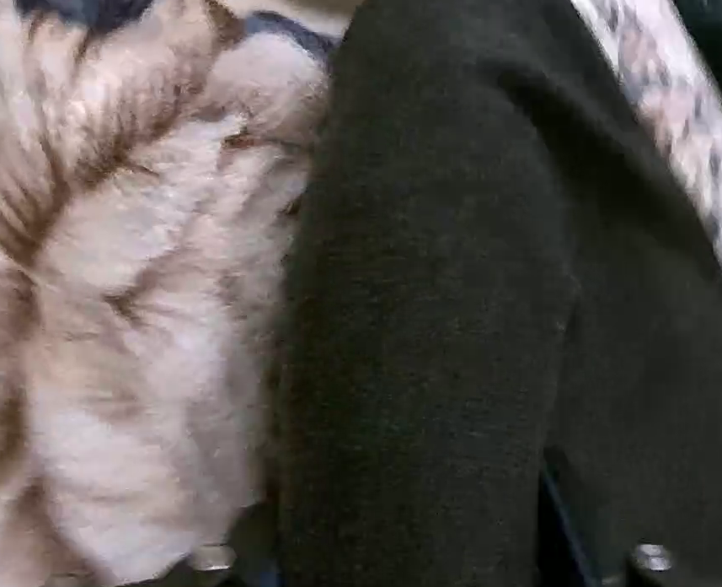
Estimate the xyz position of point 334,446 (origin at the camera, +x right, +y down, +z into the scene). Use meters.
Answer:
(-0.006, 0.029, 0.097)

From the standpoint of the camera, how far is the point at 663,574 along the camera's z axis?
64mm

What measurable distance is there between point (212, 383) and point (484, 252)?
77 mm

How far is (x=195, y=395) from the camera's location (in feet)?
0.425

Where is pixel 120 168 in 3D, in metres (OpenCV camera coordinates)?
(-0.069, -0.036, 0.134)

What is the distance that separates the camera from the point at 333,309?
108 millimetres

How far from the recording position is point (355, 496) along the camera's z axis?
92 millimetres

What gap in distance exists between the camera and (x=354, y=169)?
119 millimetres

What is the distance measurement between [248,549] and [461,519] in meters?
0.042

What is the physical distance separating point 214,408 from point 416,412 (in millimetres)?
60

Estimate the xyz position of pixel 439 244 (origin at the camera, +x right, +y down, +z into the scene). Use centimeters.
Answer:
(1.7, -1.1, 11.3)

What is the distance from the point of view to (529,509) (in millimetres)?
95

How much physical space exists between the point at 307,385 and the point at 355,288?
22 millimetres

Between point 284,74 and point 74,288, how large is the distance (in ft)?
0.284

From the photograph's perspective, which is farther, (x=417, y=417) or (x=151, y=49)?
(x=151, y=49)

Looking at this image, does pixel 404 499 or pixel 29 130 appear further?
pixel 29 130

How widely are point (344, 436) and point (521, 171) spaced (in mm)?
82

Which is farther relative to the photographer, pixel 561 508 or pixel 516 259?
pixel 516 259

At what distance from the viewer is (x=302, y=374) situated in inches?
4.20

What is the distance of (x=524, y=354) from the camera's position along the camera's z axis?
0.362ft

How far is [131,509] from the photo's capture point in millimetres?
122
